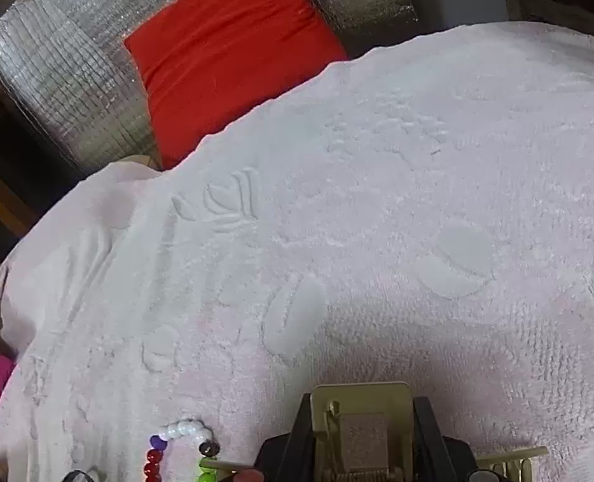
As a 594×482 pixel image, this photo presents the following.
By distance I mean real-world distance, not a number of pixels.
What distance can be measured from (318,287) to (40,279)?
59.8 cm

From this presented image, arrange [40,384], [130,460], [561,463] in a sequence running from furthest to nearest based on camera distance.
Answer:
1. [40,384]
2. [130,460]
3. [561,463]

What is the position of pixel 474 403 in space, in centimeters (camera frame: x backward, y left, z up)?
(-14.1, -7.3, -6.7)

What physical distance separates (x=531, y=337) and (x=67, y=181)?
1.199 metres

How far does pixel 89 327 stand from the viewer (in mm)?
393

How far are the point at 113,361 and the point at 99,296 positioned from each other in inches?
6.02

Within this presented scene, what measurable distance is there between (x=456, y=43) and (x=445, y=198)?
0.964ft

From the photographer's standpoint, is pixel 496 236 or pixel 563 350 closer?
pixel 563 350

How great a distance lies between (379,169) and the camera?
0.934ft

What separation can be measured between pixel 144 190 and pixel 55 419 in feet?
1.278

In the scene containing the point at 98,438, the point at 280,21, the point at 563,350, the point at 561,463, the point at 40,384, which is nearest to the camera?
the point at 561,463

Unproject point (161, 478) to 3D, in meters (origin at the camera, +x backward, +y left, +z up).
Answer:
(-0.196, 0.089, -0.138)

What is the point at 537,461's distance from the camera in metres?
0.110

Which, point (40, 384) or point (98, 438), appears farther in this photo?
point (40, 384)

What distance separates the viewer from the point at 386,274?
0.701 ft

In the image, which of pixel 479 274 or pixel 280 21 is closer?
pixel 479 274

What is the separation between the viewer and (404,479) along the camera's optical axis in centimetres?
8.5

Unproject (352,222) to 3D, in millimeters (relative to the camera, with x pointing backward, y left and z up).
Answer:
(-258, -37, 12)

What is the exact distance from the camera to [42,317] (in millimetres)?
594

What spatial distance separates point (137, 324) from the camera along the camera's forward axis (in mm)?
320

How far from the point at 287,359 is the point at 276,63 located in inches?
22.73

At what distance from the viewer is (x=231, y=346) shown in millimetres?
237

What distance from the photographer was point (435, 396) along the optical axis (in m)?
0.153
